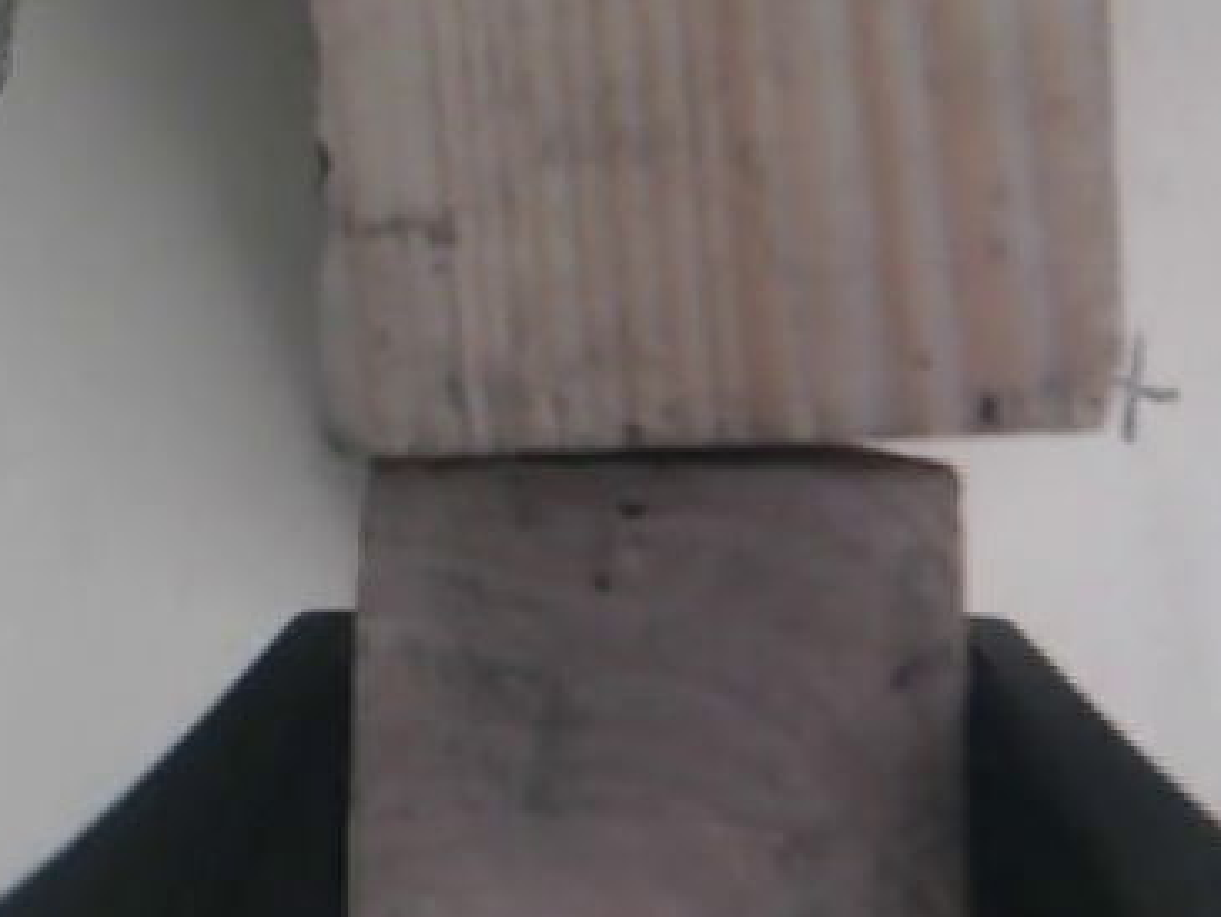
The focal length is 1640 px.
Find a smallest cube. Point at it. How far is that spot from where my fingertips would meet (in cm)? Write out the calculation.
Where the fingertips would meet: pixel (637, 715), depth ≈ 12.0 cm
Smallest cube: pixel (657, 831), depth ≈ 9.0 cm
Forward = object depth − fingertip depth = 9.0 − 12.0 = -3.0 cm
Right of the fingertips ≈ 0.1 cm
Down from the fingertips ≈ -0.2 cm
Total distance = √(forward² + right² + down²) = √((-3.0)² + 0.1² + (-0.2)²) = 3.0 cm
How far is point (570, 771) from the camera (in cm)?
9.3
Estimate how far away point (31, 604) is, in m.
0.14
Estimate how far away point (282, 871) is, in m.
0.09
